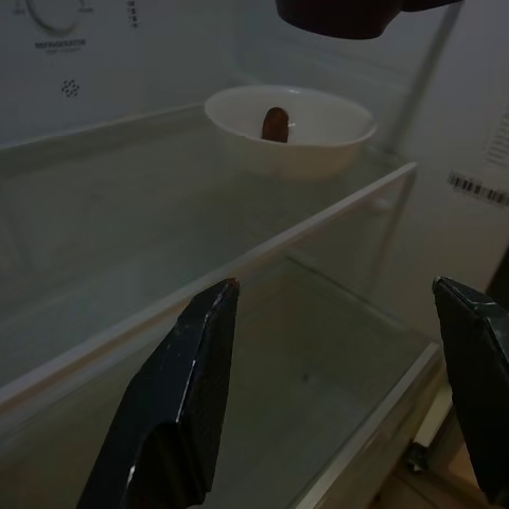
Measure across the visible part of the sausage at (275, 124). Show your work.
True span ~ 2.3 cm
Edges: (263, 122), (288, 126)
Span in the image = sqrt((288 - 263)**2 + (126 - 122)**2) = 25 px
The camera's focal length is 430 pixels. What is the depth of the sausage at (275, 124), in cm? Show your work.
Depth = focal length * true span / span in the image = 430 * 2.3 / 25 = 39.6 cm
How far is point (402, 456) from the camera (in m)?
0.675
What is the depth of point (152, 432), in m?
0.064
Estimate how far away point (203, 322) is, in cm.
8.3
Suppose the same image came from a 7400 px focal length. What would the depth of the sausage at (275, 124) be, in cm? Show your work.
Depth = focal length * true span / span in the image = 7400 * 2.3 / 25 = 680.8 cm
